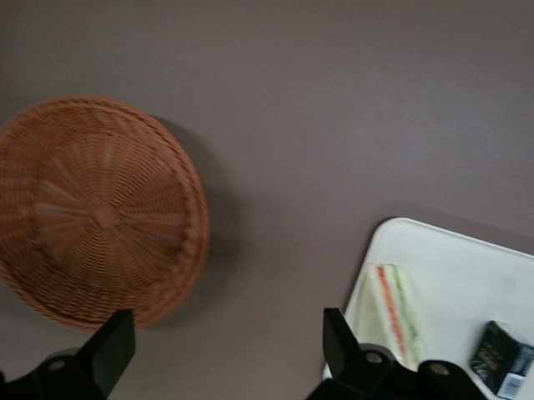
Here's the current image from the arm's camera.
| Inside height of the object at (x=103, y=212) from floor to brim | 4.1 cm |
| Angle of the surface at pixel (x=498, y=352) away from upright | 8° |
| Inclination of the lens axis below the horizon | 80° |
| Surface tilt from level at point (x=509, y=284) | 0° |
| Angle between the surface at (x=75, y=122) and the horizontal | 58° |
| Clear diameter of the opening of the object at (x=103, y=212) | 27.1 cm |
